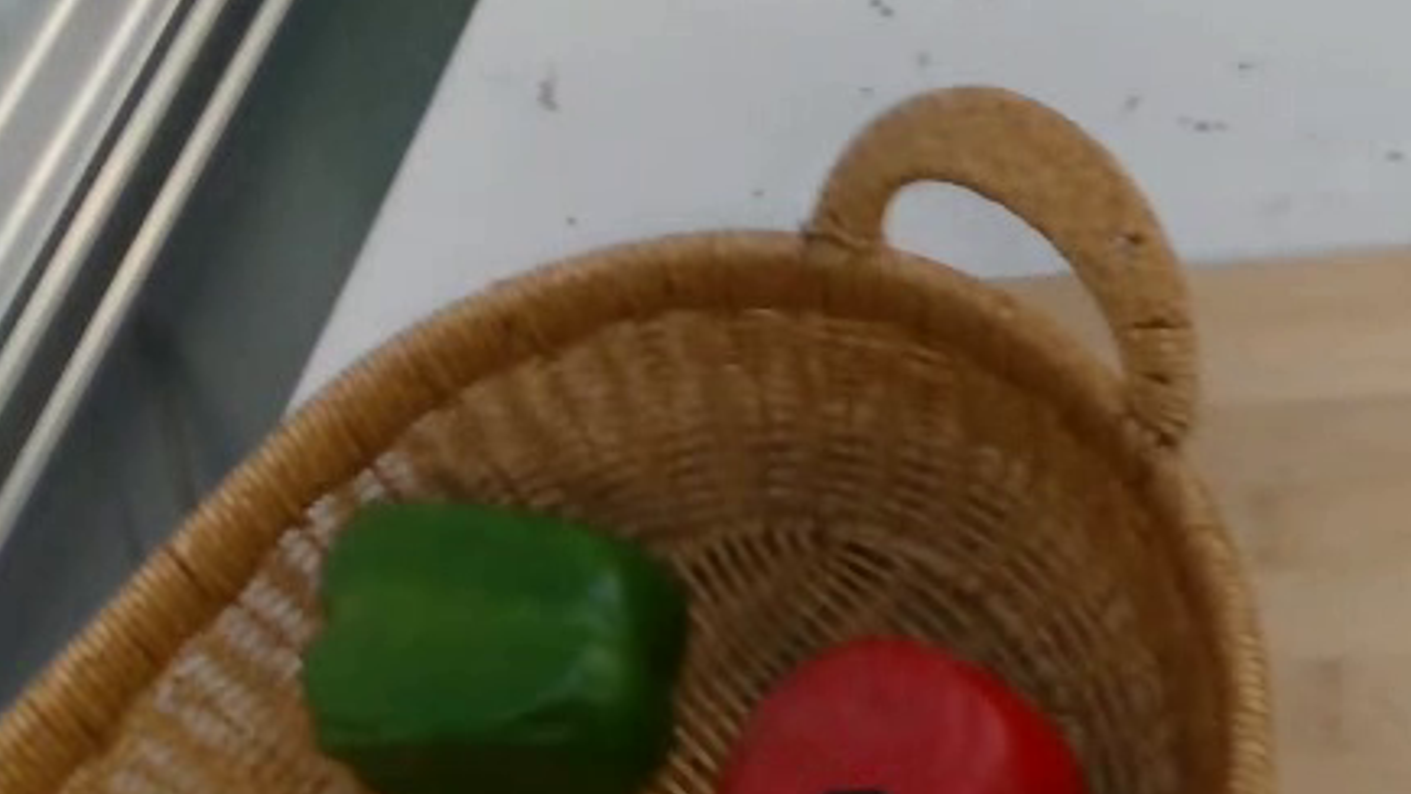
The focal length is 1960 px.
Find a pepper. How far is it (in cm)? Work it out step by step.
Location: (492, 658)
Edges: (322, 633), (671, 692)
Span in the image = sqrt((671 - 322)^2 + (692 - 633)^2) = 354 px
Real span: about 8.1 cm
Depth = focal length * real span / span in the image = 1960 * 8.1 / 354 = 44.8 cm
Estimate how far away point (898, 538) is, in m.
0.510
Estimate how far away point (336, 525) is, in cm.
48.4
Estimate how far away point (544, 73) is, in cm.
63.3
